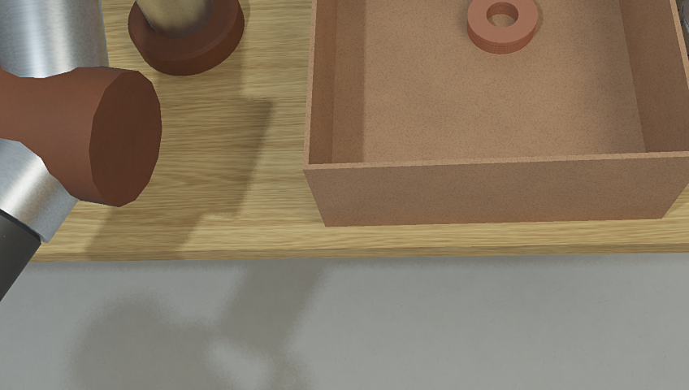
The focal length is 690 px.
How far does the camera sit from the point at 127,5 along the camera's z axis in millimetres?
791

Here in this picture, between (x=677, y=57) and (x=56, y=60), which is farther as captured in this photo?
(x=677, y=57)

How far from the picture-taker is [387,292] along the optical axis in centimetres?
135.1

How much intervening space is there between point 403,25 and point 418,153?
6.02 inches

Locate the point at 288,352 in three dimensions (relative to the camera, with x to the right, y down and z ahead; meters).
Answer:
(-0.107, 0.302, 1.327)

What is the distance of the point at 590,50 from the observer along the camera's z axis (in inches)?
27.05

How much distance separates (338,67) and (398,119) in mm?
91

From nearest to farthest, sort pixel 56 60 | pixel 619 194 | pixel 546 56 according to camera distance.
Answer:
1. pixel 56 60
2. pixel 619 194
3. pixel 546 56

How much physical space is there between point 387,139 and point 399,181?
128 millimetres

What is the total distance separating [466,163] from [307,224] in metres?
0.19

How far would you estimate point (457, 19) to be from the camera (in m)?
0.72

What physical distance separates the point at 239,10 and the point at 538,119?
331 millimetres

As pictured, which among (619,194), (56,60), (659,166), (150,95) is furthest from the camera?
(619,194)

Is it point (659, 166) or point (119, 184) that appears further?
point (659, 166)

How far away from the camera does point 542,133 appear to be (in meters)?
0.66

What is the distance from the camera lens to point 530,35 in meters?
0.69

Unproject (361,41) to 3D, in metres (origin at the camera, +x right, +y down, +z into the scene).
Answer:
(0.018, -0.161, 0.726)

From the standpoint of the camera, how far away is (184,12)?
0.69 metres

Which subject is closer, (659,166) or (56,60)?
(56,60)

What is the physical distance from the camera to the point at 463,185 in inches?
21.95

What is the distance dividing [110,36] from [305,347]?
29.47 inches

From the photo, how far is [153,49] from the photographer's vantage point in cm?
71.5

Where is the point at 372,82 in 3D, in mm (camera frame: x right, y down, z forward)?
(29, -115, 703)
